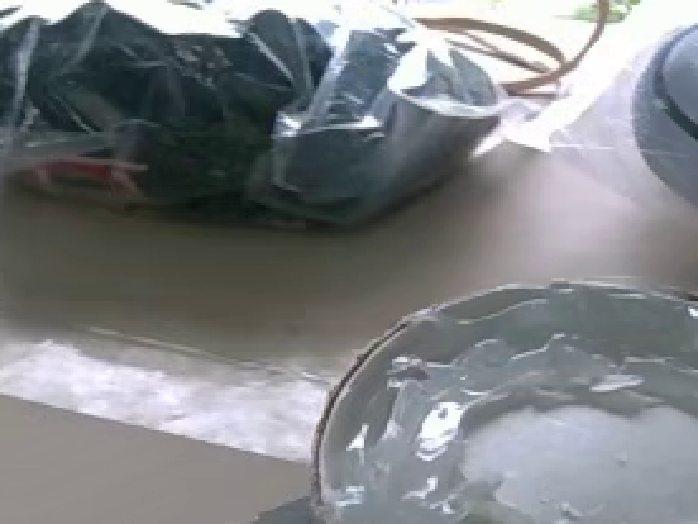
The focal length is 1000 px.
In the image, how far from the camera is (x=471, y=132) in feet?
1.042

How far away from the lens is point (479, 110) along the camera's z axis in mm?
321

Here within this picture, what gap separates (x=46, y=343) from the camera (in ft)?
0.835

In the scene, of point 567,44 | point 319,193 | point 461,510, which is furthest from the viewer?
point 567,44

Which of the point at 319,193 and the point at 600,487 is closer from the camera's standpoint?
the point at 600,487

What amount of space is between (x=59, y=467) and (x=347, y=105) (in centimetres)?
13.2

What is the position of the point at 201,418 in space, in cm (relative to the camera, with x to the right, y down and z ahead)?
(-3.1, 3.3, 21.5)

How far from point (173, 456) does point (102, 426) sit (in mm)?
21

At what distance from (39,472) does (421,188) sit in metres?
0.176

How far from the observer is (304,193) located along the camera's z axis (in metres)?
0.287

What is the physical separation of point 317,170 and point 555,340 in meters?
0.190

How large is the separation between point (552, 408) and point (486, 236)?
0.706 ft

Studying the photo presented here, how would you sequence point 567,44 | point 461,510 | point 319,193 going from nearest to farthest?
point 461,510 < point 319,193 < point 567,44

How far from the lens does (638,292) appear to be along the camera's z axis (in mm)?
101

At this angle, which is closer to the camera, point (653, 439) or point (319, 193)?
point (653, 439)

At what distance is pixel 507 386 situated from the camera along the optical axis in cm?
9.2

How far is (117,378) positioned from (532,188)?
0.162 m

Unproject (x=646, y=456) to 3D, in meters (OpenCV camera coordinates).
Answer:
(0.025, 0.017, 0.083)

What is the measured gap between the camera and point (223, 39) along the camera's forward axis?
29.0cm

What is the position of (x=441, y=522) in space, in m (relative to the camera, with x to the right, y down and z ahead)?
(0.007, 0.021, 0.078)

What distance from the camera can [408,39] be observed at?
0.323 m

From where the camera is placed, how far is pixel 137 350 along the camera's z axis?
0.811 feet
